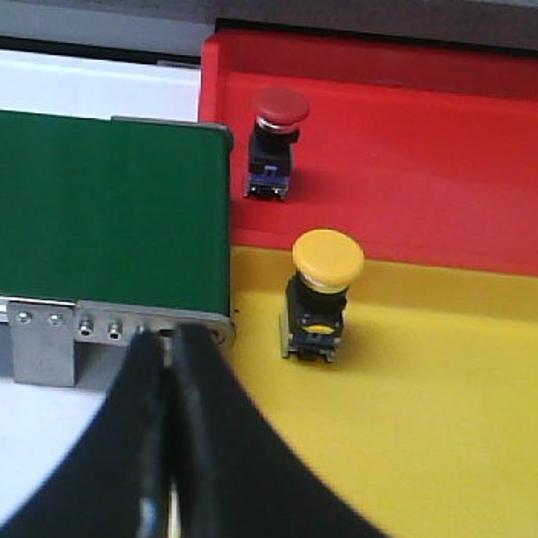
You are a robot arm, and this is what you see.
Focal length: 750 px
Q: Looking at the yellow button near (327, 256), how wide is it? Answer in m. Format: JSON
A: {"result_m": 0.04}
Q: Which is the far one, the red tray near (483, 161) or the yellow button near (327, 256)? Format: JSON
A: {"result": "red tray"}
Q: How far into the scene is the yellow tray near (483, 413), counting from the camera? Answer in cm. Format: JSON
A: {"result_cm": 42}
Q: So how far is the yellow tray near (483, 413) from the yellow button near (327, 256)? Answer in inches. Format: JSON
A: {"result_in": 5}
